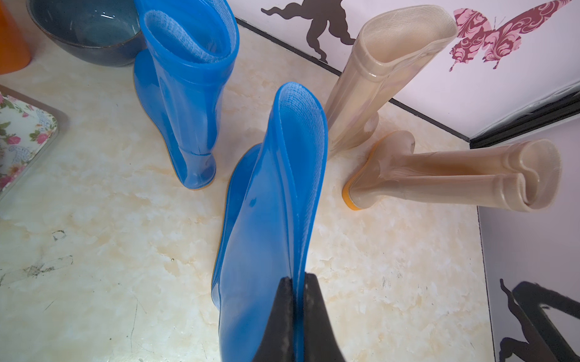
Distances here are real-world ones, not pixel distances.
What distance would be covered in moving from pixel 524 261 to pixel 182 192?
78.6cm

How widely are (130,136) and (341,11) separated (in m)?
0.48

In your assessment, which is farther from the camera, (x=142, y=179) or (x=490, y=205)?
(x=142, y=179)

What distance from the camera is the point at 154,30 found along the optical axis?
4.53 inches

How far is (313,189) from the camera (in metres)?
0.10

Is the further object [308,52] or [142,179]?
[308,52]

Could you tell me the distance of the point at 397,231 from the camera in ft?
1.52

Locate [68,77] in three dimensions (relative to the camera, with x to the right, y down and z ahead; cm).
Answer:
(-35.5, -15.6, 33.2)

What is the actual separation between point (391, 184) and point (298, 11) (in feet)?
1.37

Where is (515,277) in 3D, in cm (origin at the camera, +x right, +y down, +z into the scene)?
(56.0, 22.5, 52.0)

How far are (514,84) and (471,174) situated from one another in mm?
454

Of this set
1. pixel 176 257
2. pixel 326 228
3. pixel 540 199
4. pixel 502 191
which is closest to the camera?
pixel 502 191

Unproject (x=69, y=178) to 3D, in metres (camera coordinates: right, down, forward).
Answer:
(-0.315, -0.004, 0.303)

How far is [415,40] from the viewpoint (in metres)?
0.24

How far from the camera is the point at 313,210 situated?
98 millimetres

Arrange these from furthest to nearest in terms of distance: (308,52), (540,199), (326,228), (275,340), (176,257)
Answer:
(308,52)
(326,228)
(176,257)
(540,199)
(275,340)

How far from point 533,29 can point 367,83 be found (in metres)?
0.52

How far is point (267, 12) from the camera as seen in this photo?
47.5 centimetres

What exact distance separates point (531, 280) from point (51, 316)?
89.3 centimetres

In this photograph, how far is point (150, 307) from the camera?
29.8 centimetres

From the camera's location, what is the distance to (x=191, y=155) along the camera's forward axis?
0.725ft

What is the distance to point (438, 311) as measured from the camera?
0.45 m

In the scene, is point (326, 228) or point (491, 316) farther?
point (491, 316)
